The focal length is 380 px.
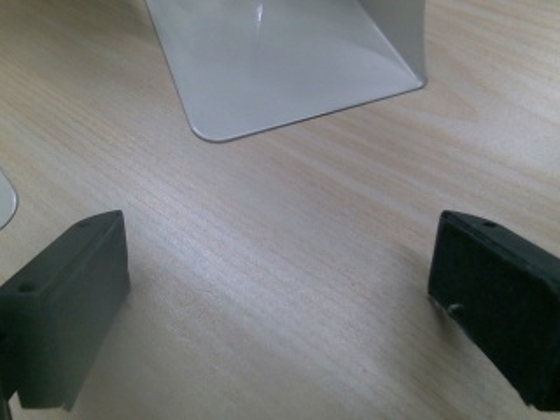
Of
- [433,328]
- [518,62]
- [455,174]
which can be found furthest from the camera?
[518,62]

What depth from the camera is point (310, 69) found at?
0.145 m

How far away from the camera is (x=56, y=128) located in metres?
0.124

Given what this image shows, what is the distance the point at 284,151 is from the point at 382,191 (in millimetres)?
33

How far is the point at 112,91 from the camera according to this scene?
0.133 meters

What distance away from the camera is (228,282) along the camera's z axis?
104 millimetres

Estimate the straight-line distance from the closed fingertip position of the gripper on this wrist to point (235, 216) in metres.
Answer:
0.013

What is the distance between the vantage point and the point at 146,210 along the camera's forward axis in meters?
0.112

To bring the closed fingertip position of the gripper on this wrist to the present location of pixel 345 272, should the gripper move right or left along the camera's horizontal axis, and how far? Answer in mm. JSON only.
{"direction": "right", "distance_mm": 20}

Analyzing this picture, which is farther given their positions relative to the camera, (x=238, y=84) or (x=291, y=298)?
(x=238, y=84)

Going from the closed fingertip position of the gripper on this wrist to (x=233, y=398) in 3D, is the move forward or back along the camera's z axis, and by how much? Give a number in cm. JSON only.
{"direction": "back", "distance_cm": 2.2}

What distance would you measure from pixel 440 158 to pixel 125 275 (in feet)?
0.340

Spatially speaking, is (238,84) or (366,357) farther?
(238,84)

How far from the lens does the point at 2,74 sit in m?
0.135

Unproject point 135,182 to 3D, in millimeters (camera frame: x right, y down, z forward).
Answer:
(-46, -9, 116)

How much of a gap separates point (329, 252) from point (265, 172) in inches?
1.29

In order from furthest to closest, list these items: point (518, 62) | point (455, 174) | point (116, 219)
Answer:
point (518, 62), point (455, 174), point (116, 219)

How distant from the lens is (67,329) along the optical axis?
2.33 inches

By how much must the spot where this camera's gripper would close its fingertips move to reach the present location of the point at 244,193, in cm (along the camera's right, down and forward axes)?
(-0.9, -1.2, 0.5)

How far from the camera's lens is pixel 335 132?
131 mm

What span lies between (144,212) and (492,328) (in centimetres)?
9.1

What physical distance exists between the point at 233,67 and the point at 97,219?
0.086 m

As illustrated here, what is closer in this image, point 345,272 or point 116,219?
point 116,219

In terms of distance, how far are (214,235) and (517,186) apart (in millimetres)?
95

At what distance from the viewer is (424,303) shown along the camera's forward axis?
0.345 ft

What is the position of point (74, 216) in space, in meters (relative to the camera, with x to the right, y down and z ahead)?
(-0.062, 0.002, 0.109)

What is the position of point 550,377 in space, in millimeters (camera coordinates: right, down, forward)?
(42, 26, 64)
